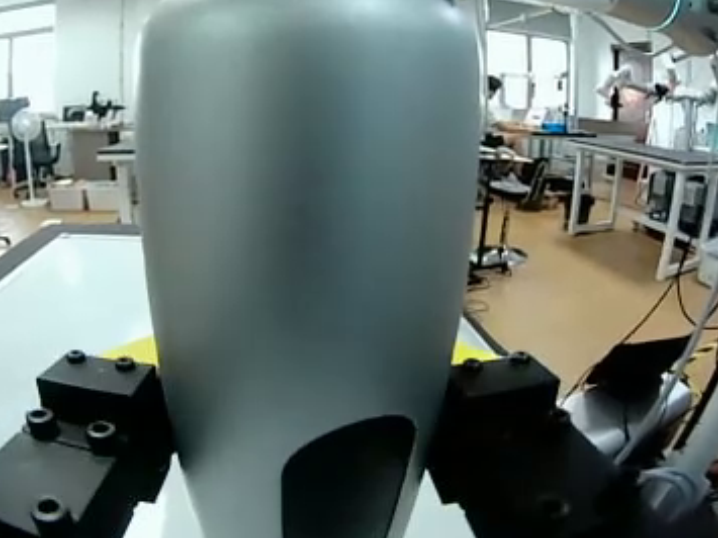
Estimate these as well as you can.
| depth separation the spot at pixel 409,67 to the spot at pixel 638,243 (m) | 2.88 |
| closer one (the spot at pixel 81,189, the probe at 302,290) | probe at 302,290 |
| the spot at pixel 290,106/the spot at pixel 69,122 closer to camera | spot at pixel 290,106 |
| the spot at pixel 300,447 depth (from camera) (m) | 0.07 |
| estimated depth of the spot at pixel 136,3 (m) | 3.92 |
